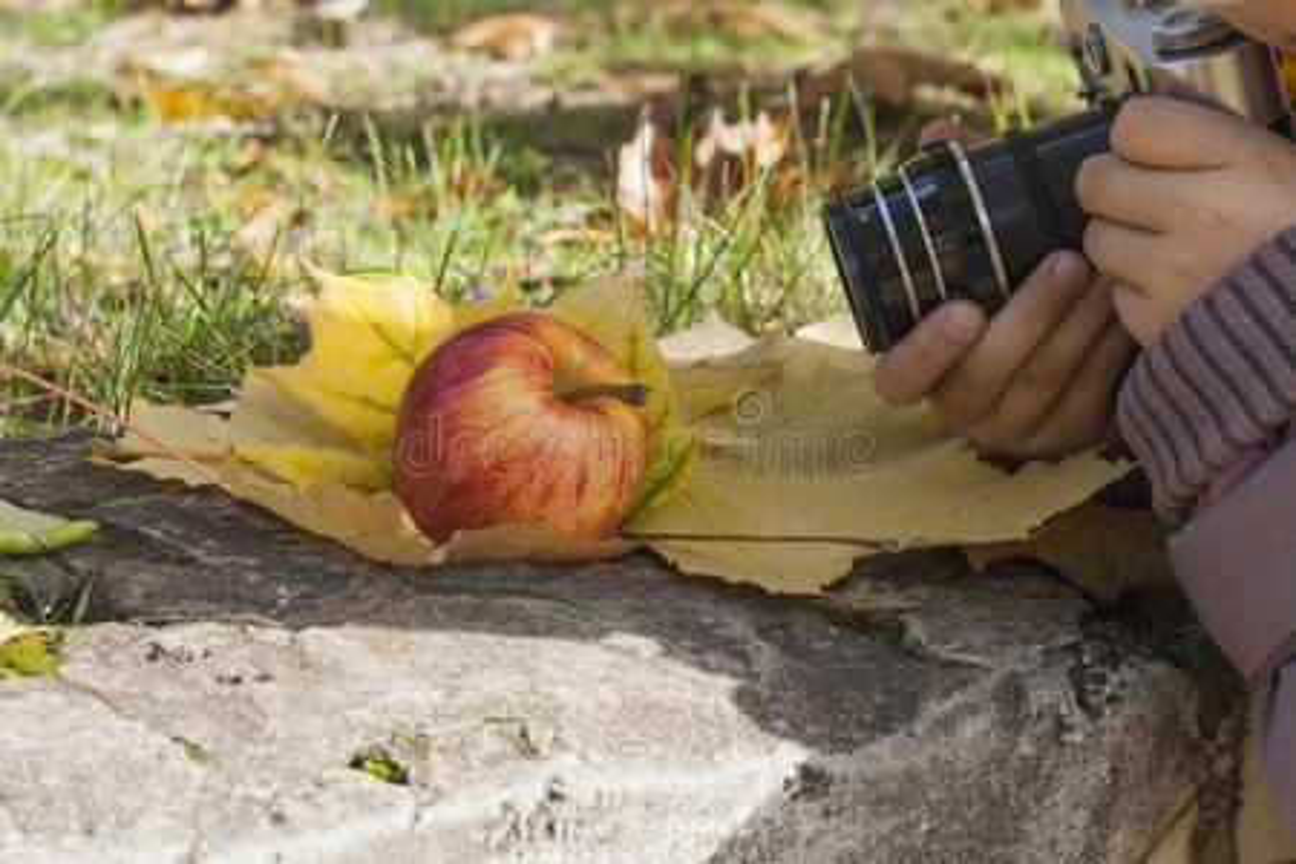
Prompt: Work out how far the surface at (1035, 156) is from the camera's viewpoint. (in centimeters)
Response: approx. 70.2 cm

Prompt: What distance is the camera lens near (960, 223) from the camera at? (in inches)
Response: approx. 27.5 in

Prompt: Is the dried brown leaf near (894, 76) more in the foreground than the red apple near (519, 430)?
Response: no

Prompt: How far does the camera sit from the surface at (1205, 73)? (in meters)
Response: approx. 0.666 m

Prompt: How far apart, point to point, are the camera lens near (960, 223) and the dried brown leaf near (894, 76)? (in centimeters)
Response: approx. 54.3 cm

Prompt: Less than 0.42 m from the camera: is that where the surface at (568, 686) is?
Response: no

